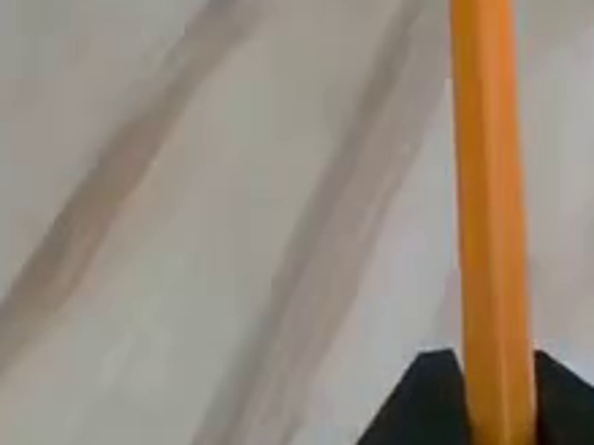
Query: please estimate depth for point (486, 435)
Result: Maybe 8.0 centimetres.
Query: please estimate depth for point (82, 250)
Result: Maybe 18.5 centimetres.
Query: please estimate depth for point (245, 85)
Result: Maybe 22.1 centimetres.
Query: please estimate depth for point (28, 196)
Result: Maybe 18.3 centimetres.
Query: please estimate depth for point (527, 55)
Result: Maybe 29.1 centimetres.
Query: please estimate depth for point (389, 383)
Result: Maybe 21.6 centimetres.
